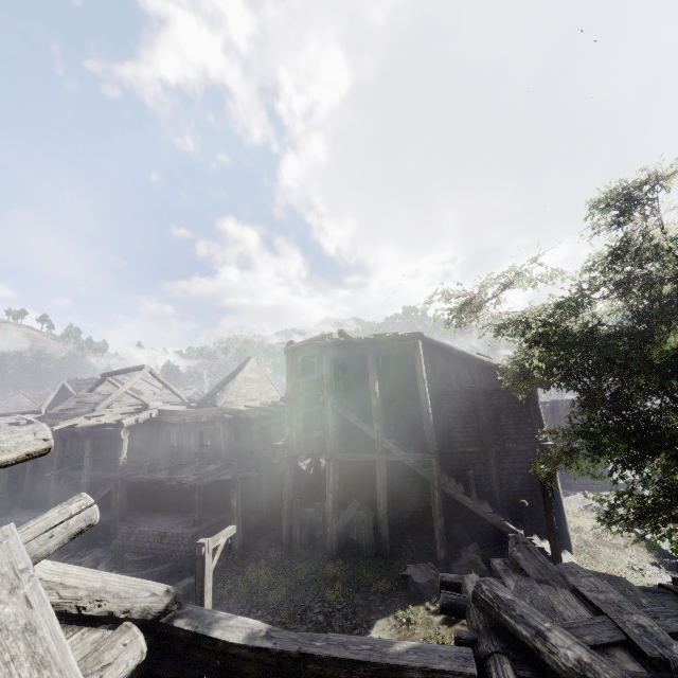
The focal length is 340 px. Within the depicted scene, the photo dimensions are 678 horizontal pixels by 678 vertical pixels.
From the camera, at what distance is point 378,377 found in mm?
18266

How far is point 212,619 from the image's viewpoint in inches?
178

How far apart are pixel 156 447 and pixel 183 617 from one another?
59.5 feet

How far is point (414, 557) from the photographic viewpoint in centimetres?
1455

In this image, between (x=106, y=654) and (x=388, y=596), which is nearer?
(x=106, y=654)

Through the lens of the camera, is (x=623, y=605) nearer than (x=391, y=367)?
Yes

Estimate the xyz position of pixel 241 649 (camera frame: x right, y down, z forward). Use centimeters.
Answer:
(-120, 382, 416)

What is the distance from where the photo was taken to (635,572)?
13555mm

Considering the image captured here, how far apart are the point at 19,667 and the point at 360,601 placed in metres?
13.8

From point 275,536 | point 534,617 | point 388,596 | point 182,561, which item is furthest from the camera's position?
point 275,536

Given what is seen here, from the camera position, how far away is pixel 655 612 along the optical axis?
14.8 feet

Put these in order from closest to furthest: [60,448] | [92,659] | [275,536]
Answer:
[92,659]
[275,536]
[60,448]

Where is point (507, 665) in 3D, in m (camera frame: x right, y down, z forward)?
(1.77, 3.43, 3.56)

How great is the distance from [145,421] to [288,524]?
437 inches

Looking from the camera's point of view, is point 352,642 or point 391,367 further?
point 391,367

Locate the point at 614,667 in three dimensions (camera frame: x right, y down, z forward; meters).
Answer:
(2.58, 3.07, 3.17)

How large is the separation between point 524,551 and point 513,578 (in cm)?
72

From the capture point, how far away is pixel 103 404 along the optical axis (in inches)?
886

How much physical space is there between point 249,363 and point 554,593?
801 inches

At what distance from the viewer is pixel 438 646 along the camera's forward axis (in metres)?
3.95

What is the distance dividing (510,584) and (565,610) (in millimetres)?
982

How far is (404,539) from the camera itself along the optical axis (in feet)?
51.4

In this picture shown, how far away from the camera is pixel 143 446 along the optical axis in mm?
20500
